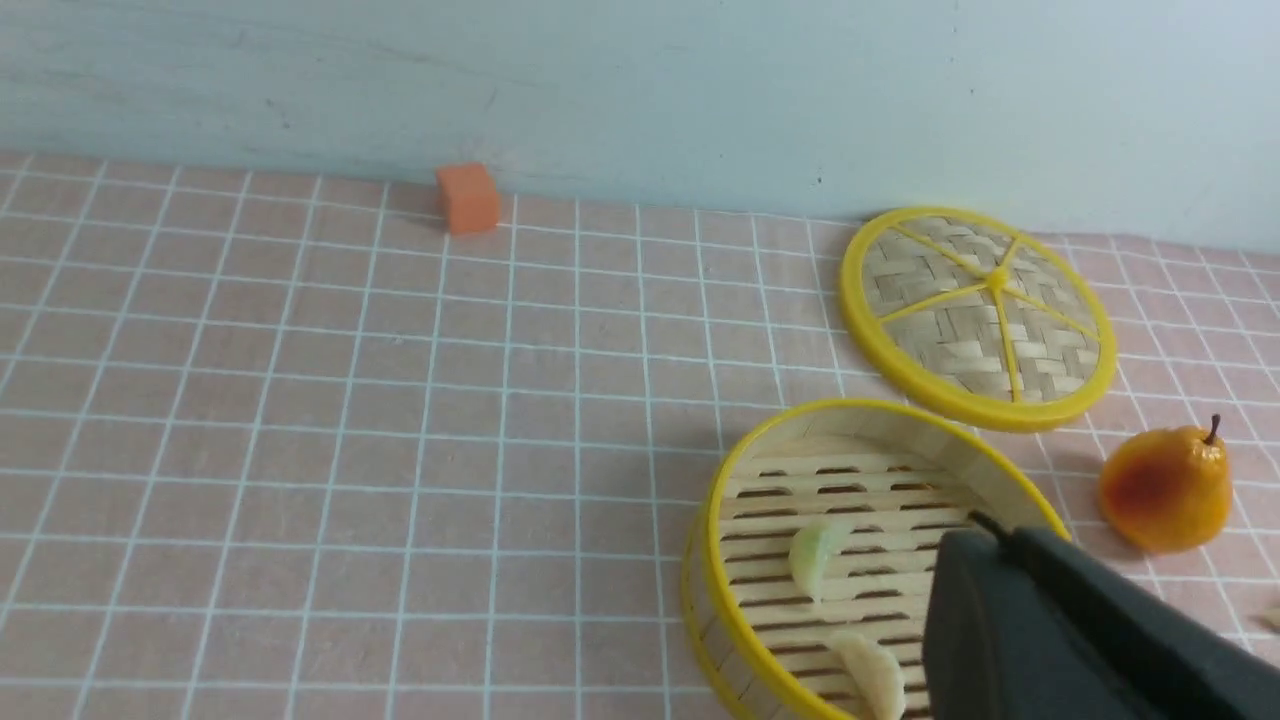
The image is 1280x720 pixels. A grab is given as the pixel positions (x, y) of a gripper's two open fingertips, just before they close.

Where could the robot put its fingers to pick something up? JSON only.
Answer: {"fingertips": [[778, 526], [846, 565]]}

